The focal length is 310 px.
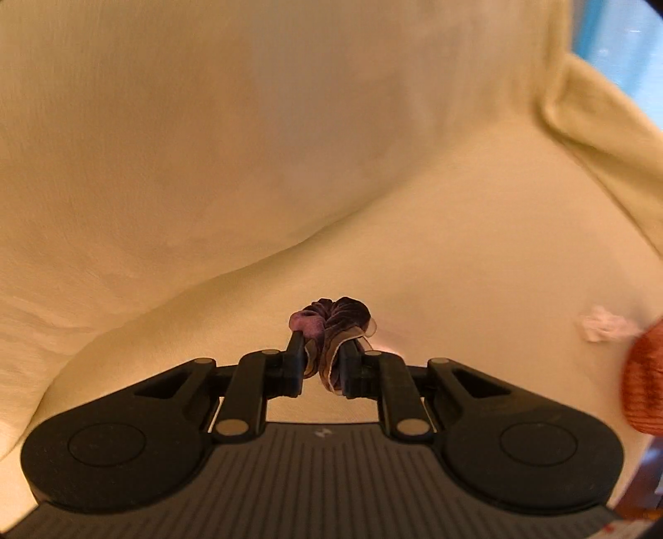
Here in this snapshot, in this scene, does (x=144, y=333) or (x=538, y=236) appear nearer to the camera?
(x=144, y=333)

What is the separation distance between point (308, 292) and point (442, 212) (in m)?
0.178

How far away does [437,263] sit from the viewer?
1.001 ft

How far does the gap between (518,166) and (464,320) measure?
264 millimetres

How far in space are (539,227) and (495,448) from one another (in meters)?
0.371

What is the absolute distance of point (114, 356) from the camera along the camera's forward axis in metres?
0.225

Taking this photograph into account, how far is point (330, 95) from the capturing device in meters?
0.210

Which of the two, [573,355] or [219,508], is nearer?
[219,508]

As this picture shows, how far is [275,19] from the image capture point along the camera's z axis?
0.448ft

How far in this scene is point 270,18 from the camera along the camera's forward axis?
0.440 ft

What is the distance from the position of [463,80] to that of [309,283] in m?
0.322

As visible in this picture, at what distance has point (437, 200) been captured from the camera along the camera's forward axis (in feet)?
1.113

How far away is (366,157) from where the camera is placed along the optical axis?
288 millimetres

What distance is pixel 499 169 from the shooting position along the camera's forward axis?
0.363 m

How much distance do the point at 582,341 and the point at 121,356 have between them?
0.478 meters

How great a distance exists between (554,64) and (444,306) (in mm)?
463

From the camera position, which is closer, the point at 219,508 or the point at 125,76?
the point at 219,508

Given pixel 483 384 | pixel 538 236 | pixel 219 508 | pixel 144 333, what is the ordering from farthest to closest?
pixel 538 236, pixel 144 333, pixel 483 384, pixel 219 508

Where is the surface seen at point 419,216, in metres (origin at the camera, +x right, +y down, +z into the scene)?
(0.100, -0.065, 0.330)

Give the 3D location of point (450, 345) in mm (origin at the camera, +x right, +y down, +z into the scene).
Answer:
(113, 66, 268)

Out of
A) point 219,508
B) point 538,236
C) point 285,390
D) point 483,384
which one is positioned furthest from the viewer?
point 538,236

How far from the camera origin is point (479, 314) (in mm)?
280

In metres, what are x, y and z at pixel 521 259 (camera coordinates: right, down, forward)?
(0.220, -0.018, 0.304)
